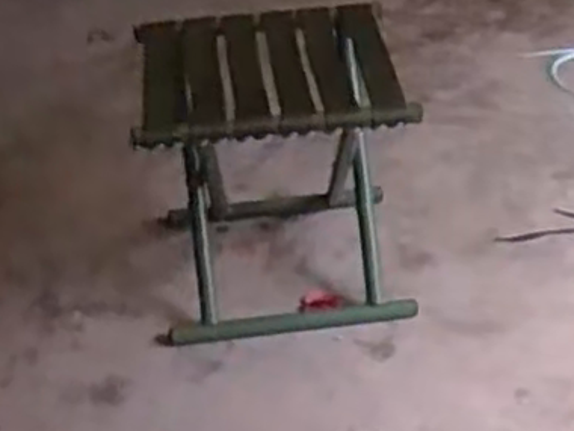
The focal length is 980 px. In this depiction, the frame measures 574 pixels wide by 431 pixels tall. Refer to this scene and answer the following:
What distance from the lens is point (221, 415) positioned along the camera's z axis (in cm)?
114.9

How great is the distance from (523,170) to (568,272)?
284mm

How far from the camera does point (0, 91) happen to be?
5.951 ft

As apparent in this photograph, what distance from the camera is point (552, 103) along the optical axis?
164.2cm

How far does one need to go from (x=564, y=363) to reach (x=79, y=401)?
57.4cm

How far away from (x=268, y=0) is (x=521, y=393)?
1.021 metres

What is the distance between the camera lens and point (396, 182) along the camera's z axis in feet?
4.684

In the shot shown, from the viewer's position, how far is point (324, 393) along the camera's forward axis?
3.794 feet

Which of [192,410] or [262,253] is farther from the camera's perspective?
[262,253]

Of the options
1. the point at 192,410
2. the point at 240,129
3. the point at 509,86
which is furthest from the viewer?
the point at 509,86

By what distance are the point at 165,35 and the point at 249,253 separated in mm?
312

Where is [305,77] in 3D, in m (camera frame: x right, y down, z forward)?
(0.022, -0.157, 1.141)

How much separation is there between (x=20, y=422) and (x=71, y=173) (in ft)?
2.013

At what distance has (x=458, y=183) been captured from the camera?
4.816ft

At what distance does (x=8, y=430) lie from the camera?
1128mm

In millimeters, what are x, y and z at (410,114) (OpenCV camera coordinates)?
(130, -106, 1041)

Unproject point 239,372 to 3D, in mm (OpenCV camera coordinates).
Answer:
(-57, 190, 1183)

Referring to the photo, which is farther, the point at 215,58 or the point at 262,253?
the point at 262,253

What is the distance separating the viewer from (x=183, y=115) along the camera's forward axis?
3.467 ft

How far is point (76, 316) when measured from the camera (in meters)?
1.283

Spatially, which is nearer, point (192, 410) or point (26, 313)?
point (192, 410)

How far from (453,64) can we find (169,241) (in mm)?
658

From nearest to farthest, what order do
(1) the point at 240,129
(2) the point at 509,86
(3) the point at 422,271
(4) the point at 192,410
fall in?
(1) the point at 240,129, (4) the point at 192,410, (3) the point at 422,271, (2) the point at 509,86
